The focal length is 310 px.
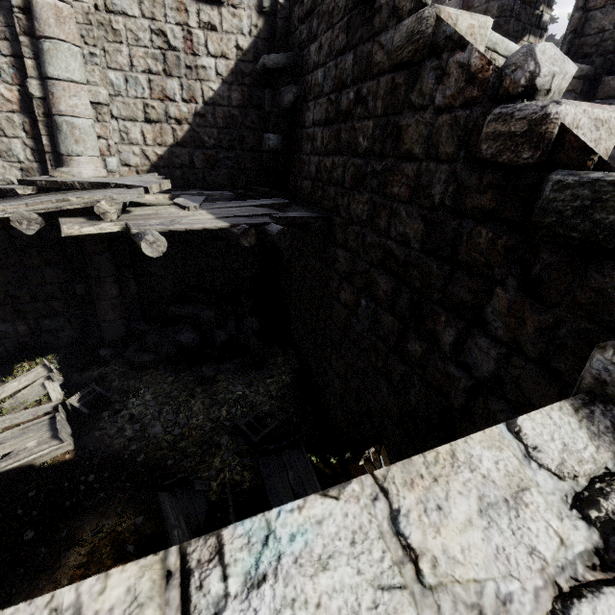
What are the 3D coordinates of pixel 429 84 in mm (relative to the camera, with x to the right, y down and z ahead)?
(1291, -2373, 3266)

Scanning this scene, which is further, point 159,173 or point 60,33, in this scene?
point 159,173

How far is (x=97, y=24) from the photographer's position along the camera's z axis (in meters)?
6.30

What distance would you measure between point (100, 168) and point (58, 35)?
230 centimetres

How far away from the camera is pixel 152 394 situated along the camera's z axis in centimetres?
735

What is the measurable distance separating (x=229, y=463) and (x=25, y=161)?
7885mm

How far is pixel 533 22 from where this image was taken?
1023cm

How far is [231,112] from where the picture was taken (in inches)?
304

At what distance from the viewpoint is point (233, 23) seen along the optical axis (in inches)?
275

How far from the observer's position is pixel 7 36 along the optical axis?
19.5 feet

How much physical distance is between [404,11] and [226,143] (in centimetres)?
555

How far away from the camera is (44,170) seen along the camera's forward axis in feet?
22.9

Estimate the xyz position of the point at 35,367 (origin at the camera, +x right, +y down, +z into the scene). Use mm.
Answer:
(-7129, 1572, 8047)

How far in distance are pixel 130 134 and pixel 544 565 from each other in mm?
9297

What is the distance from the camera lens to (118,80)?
266 inches

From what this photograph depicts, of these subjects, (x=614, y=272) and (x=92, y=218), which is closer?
(x=614, y=272)

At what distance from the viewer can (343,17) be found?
4742 millimetres

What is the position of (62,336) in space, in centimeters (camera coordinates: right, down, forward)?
(-686, 82, 862)

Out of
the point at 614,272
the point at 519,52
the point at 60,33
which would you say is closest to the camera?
the point at 614,272

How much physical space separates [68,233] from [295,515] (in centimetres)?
458

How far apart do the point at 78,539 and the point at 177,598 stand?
6126 millimetres

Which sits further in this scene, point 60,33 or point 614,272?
point 60,33

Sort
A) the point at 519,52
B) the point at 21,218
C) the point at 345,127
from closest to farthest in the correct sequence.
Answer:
the point at 519,52 < the point at 21,218 < the point at 345,127
